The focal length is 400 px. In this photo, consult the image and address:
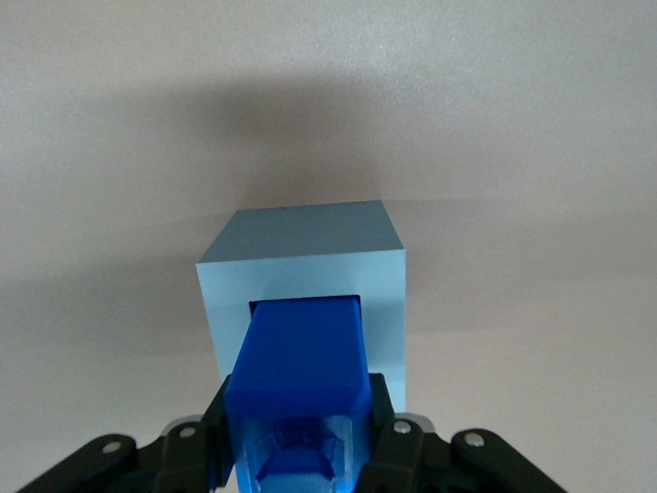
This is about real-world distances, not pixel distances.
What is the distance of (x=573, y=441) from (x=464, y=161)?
256 mm

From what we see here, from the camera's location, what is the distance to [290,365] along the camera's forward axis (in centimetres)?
13.5

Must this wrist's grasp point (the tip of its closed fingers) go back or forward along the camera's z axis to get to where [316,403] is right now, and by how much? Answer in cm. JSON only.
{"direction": "back", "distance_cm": 3.4}

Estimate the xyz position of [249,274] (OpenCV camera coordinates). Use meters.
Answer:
(-0.036, 0.012, 0.174)

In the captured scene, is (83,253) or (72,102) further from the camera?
(83,253)

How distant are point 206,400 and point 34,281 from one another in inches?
5.67

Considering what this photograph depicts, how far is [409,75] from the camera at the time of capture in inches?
8.54

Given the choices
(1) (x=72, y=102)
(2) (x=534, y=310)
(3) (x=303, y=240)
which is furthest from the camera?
(2) (x=534, y=310)

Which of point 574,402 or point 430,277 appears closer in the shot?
point 430,277

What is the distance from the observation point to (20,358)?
283 millimetres

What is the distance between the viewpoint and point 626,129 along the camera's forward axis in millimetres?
229

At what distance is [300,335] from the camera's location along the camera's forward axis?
5.99 inches

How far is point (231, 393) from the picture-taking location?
4.81 inches

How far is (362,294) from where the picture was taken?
0.583 feet

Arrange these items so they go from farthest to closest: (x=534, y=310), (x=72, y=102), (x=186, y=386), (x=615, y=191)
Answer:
1. (x=186, y=386)
2. (x=534, y=310)
3. (x=615, y=191)
4. (x=72, y=102)

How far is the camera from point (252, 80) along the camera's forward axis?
8.53 inches

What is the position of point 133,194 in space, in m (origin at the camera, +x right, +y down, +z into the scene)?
(-0.121, -0.032, 0.239)

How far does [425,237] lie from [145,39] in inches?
7.68

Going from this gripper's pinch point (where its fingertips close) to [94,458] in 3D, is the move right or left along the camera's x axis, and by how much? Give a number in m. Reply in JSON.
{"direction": "left", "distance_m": 0.049}

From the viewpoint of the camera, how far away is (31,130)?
0.225 m

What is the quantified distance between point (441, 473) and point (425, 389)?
0.215 m

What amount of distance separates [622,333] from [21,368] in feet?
1.433

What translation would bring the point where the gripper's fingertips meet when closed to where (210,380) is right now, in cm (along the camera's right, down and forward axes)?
(-8.1, 4.6, 13.7)

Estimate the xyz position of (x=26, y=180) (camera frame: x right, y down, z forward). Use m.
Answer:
(-0.184, -0.040, 0.235)

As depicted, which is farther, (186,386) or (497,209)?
(186,386)

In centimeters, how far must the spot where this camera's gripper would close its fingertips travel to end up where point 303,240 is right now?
6.6

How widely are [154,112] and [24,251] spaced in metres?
0.129
